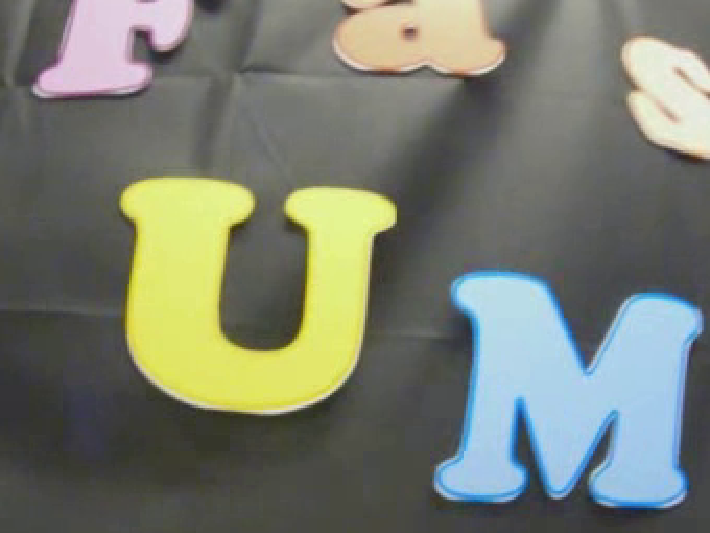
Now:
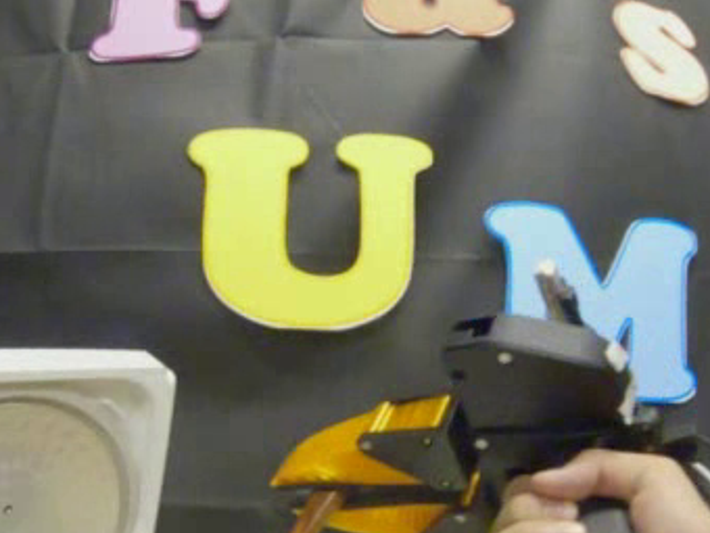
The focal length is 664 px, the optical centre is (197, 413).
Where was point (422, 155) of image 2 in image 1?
[384, 213]
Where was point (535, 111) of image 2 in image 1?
[523, 164]
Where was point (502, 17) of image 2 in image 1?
[491, 54]
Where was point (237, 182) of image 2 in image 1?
[170, 240]
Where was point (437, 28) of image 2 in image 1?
[416, 64]
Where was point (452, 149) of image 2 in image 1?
[421, 206]
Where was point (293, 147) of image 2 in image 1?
[236, 201]
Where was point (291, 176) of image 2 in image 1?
[232, 234]
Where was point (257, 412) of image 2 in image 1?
[181, 499]
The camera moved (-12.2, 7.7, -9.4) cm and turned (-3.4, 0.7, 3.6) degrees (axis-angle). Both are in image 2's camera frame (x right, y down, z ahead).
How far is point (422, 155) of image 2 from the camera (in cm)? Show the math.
In image 1: (384, 213)
Lens distortion: too large to triangulate
Estimated depth ≈ 88.3 cm
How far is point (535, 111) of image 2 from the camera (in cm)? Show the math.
In image 1: (523, 164)
Lens distortion: too large to triangulate
Estimated depth ≈ 84.4 cm
